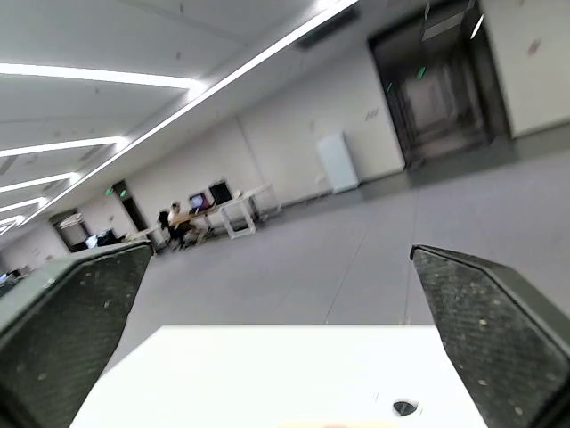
Tell me if the point at [410, 397] is nearer to the camera than 80 centimeters. Answer: yes
Okay, the point at [107, 349] versus the point at [374, 382]: which one's closer to the camera? Answer: the point at [107, 349]
In terms of distance from the camera, does the point at [50, 319] exceed the point at [409, 392]? Answer: no
What's the distance to the point at [466, 284] from the camera position? I need it in cm. Answer: 6.9 centimeters
